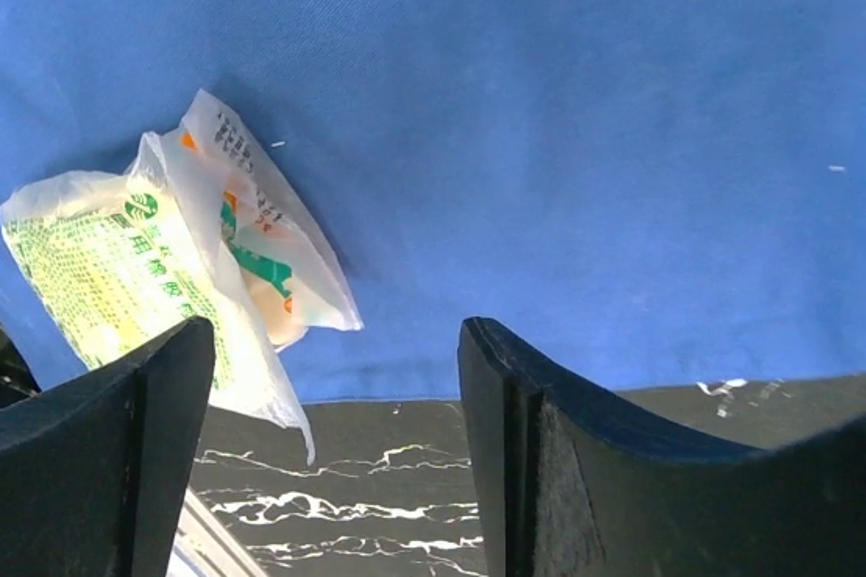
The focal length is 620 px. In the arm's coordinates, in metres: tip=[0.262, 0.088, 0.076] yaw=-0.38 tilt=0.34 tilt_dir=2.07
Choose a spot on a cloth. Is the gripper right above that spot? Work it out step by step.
Cloth: at (562, 106)
Going straight down, the gripper lands at: (385, 203)
Gap right in the image ≈ 0.046 m
Gap up in the image ≈ 0.039 m
Image right, in the arm's axes = (cos(yaw), sin(yaw)) = (cos(-0.38), sin(-0.38)) = (0.929, -0.371)
Image up, in the arm's axes = (-sin(yaw), cos(yaw)) = (0.371, 0.929)
Move = gap right × image right + gap up × image up = 0.046 × (0.929, -0.371) + 0.039 × (0.371, 0.929) = (0.057, 0.019) m
New position = tip + move = (0.262, 0.088) + (0.057, 0.019) = (0.319, 0.107) m
Length of the move = √(0.057² + 0.019²) = 0.060 m
Lined up (within 0.02 m)? 0.060 ≥ 0.02, so no
